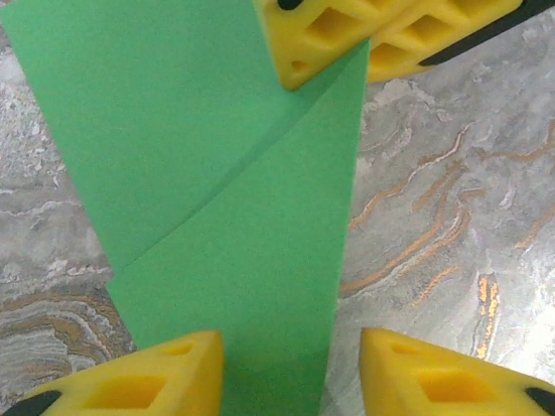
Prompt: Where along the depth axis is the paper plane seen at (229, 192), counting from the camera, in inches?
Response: ~4.8 in.

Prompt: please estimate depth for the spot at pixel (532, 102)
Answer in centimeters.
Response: ~12.5 cm.

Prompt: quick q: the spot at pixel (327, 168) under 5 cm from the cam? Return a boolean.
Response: False

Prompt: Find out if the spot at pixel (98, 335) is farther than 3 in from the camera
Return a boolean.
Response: True

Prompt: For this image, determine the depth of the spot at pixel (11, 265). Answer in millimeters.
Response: ~126 mm.

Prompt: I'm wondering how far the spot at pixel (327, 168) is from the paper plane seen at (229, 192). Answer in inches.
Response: ~1.2 in.

